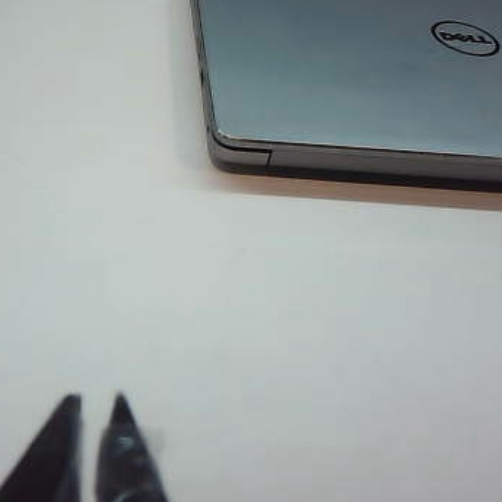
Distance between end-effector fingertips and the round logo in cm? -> 37.5
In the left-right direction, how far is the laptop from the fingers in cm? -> right 12.1
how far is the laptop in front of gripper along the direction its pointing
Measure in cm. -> 27.7
